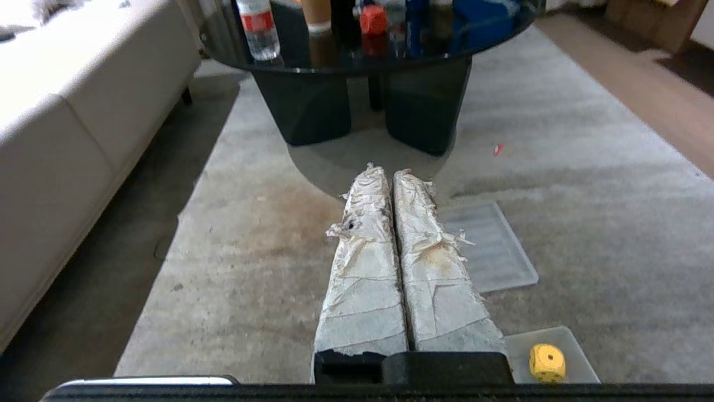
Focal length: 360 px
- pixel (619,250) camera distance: 86.0 centimeters
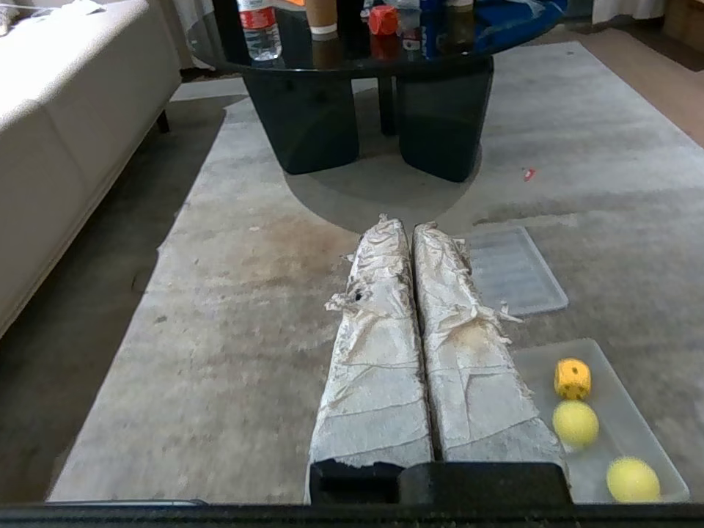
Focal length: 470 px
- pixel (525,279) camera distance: 101.7 centimeters
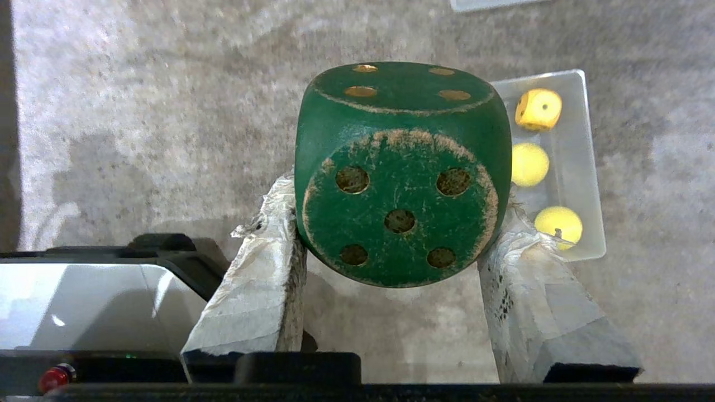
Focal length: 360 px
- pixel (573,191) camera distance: 54.5 centimeters
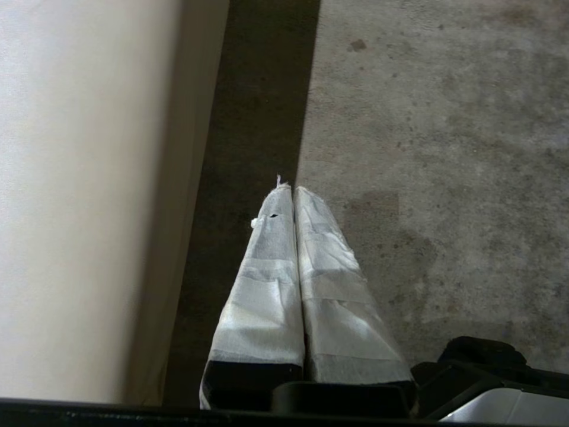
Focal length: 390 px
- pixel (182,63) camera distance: 20.1 centimeters
